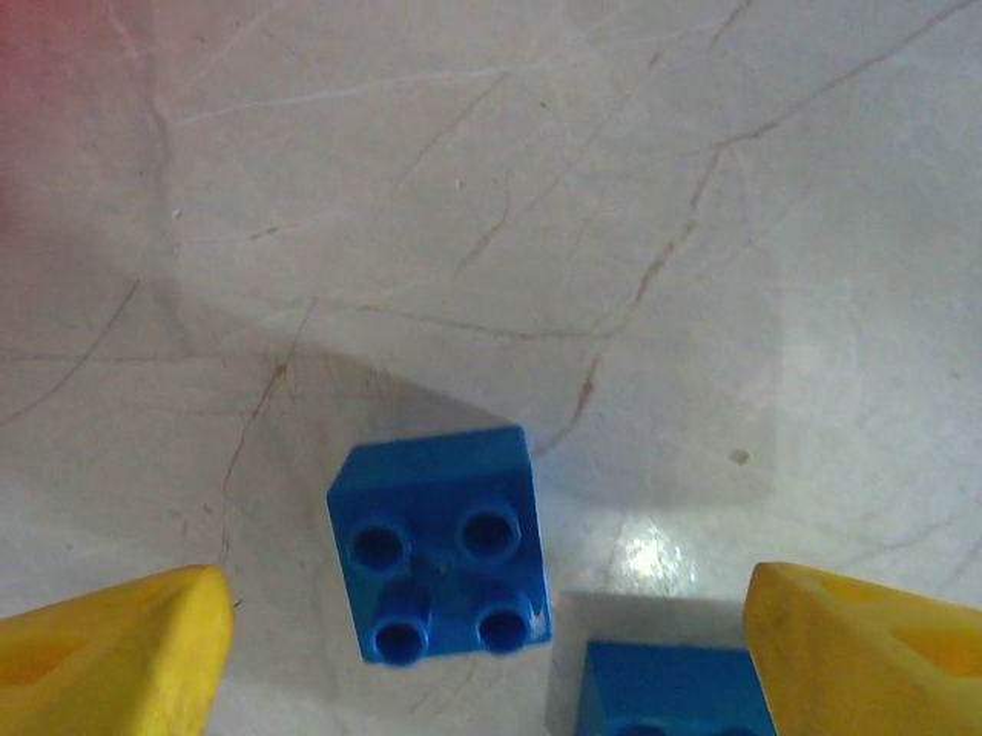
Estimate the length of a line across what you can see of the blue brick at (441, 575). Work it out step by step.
Actual span ≈ 3.6 cm
Endpoints: (423, 437), (452, 656)
Span in pixels = √((452 − 423)² + (656 − 437)²) = 221 px
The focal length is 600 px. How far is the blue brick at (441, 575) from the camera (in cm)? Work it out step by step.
Distance from the camera = focal length × actual span ÷ span in pixels = 600 × 3.6 ÷ 221 = 9.8 cm
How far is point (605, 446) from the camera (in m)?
0.109
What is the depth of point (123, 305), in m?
0.103
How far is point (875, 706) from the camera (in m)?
0.065
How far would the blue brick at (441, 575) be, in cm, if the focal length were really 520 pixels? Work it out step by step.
Distance from the camera = focal length × actual span ÷ span in pixels = 520 × 3.6 ÷ 221 = 8.5 cm
